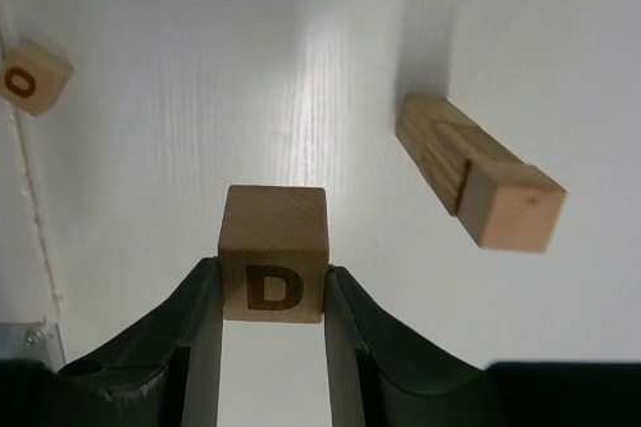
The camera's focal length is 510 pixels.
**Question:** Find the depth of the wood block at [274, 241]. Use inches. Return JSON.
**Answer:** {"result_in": 5.2}

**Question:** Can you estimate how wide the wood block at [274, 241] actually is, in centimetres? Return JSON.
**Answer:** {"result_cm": 2.9}

